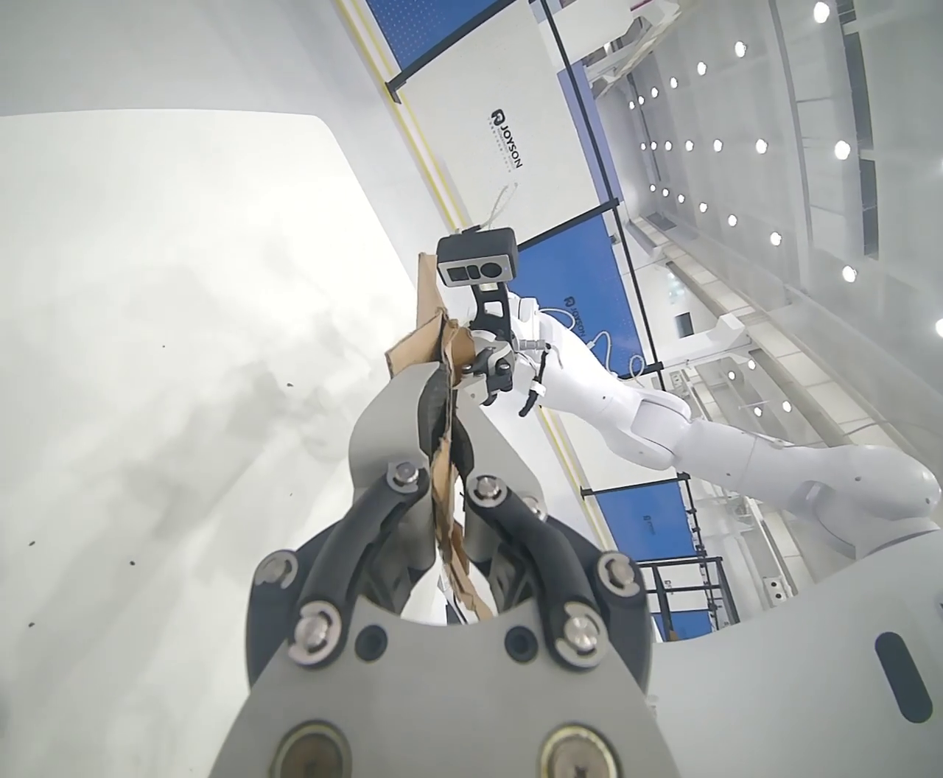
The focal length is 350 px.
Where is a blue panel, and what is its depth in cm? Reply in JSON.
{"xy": [591, 271], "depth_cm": 274.2}
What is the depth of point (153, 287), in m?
0.25
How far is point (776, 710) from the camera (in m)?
0.28
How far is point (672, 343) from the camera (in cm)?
564.5
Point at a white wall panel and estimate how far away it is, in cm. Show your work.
Position in the image: (473, 87)
Edges: (460, 41), (550, 226)
Apparent size = sqrt((550 - 460)^2 + (226 - 41)^2) = 206 px
True size: about 131.6 cm
Depth = focal length * true size / apparent size = 350 * 131.6 / 206 = 223.6 cm
